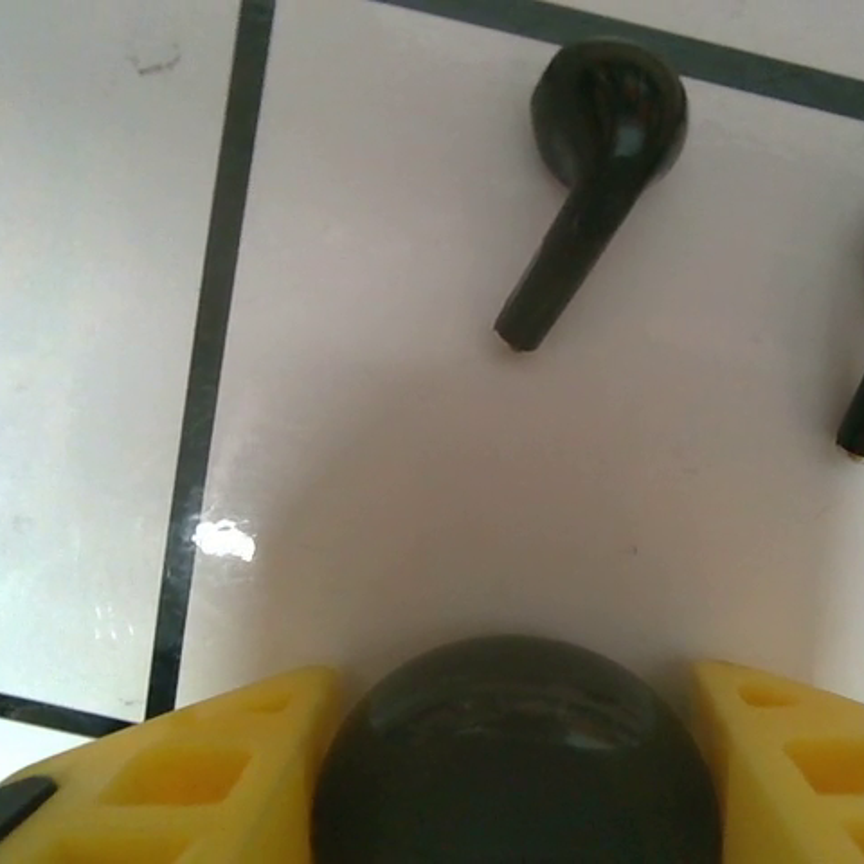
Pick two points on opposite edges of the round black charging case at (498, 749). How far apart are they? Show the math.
Real size ≈ 4.2 cm
Opposite edges: (330, 749), (697, 749)
Apparent size = 697 - 330 = 367 px
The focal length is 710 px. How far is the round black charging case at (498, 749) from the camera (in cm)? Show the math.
Depth = focal length × real size / apparent size = 710 × 4.2 / 367 = 8.1 cm
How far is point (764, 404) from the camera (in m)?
0.09
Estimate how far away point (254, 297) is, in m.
0.08
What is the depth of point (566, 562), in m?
0.09
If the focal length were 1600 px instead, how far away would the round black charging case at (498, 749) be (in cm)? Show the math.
Depth = focal length × real size / apparent size = 1600 × 4.2 / 367 = 18.3 cm
